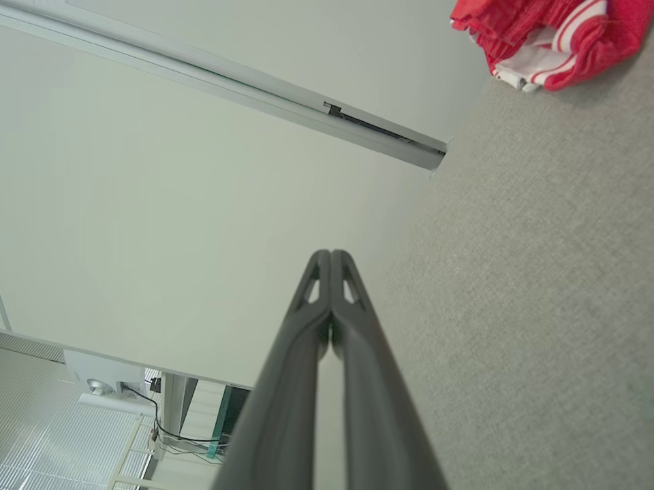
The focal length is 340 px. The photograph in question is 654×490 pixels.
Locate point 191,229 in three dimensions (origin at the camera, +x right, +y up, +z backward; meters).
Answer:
(-0.328, 0.039, -0.815)

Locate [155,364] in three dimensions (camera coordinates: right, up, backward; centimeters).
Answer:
(-58.0, -40.5, -113.7)

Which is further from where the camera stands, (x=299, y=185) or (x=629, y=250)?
(x=299, y=185)

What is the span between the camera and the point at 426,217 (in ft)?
1.227

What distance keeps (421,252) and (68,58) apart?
0.719 metres

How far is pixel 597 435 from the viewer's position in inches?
5.44

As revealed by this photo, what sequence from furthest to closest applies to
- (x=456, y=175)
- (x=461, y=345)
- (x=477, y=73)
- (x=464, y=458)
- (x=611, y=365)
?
1. (x=477, y=73)
2. (x=456, y=175)
3. (x=461, y=345)
4. (x=464, y=458)
5. (x=611, y=365)

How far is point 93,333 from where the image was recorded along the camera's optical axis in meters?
1.080

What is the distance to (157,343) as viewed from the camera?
1.093 m

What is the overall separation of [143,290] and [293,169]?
589 millimetres

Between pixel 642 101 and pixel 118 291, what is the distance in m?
1.118

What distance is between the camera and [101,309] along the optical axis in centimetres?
100.6

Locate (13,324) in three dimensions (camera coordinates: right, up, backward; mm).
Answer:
(-1032, -264, -1082)

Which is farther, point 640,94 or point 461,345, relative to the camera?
point 461,345

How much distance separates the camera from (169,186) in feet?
2.451

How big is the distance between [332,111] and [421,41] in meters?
0.194

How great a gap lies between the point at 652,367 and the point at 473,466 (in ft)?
0.400

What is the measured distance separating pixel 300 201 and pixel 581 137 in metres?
0.604

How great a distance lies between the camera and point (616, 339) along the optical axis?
0.141 meters

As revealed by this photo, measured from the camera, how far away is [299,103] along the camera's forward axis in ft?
2.064

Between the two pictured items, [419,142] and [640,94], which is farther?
[419,142]

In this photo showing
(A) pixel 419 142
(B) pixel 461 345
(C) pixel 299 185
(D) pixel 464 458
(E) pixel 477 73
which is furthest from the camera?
(C) pixel 299 185

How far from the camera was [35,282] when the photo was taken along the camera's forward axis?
3.133 ft
